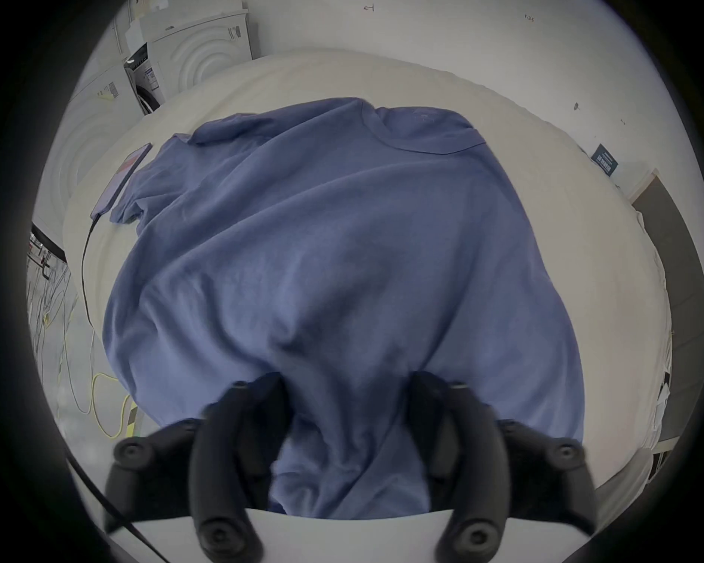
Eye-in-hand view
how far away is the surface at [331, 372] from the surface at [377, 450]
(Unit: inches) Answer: 2.2 inches.
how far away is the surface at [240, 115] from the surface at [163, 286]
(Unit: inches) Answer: 7.4 inches.
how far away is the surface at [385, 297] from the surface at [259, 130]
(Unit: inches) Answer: 8.1 inches.
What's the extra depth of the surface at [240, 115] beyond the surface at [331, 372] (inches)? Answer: 1.9 inches.
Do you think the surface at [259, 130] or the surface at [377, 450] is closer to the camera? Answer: The surface at [377, 450].
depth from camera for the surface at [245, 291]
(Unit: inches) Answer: 5.3 inches.
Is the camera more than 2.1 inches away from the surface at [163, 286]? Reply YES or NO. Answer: YES.
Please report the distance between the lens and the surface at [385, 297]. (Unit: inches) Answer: 5.7 inches.
